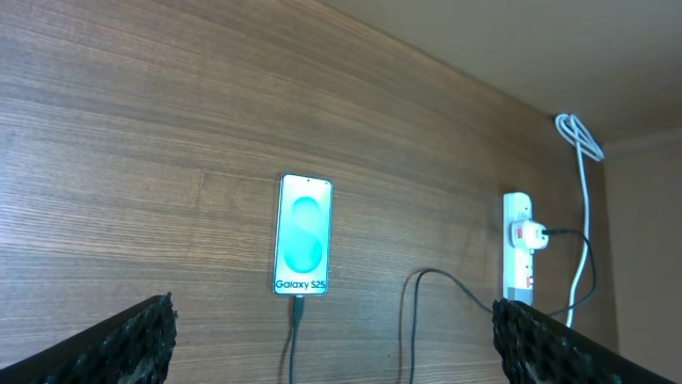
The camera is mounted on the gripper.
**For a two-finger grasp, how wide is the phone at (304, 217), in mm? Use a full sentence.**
To fit around the phone at (304, 217), the fingers should spread 70 mm.

